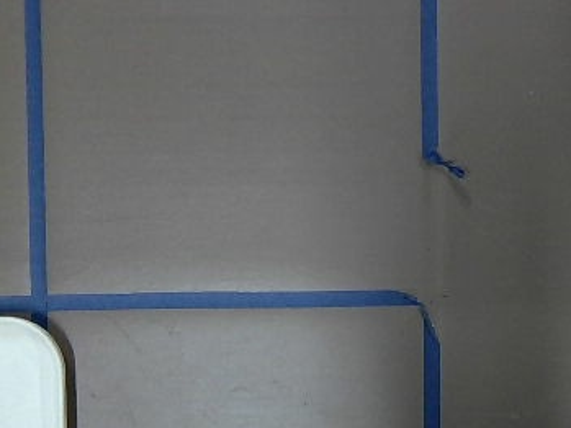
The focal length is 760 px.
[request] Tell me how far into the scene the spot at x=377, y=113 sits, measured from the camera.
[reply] I'd say 0.463 metres.
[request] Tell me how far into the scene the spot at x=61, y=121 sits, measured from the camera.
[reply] I'd say 0.485 metres.
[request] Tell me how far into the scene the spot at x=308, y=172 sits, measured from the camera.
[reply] I'd say 0.467 metres.
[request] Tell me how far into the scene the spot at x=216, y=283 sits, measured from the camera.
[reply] I'd say 0.472 metres.
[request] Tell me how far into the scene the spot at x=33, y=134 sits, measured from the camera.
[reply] I'd say 0.486 metres.
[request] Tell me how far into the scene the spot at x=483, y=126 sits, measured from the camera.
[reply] I'd say 0.456 metres.
